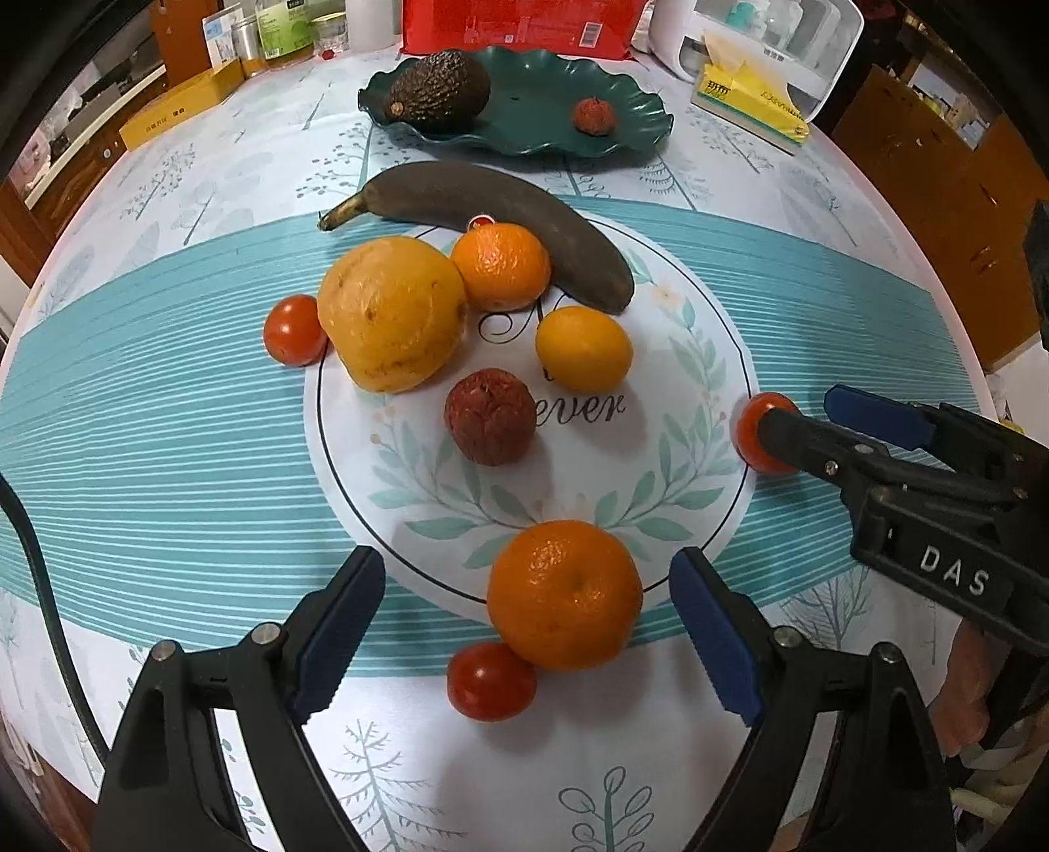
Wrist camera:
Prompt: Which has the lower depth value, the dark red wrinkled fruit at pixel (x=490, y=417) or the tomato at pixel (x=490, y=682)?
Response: tomato

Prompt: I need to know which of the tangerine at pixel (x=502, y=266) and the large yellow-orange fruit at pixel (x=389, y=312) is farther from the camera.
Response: tangerine

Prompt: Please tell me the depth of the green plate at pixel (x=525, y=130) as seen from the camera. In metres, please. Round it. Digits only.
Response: 0.22

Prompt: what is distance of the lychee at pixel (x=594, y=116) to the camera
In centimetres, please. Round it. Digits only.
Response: 21

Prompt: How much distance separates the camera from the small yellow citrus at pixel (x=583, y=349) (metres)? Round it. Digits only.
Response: 0.14

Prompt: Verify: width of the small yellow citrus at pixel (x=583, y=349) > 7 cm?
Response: no

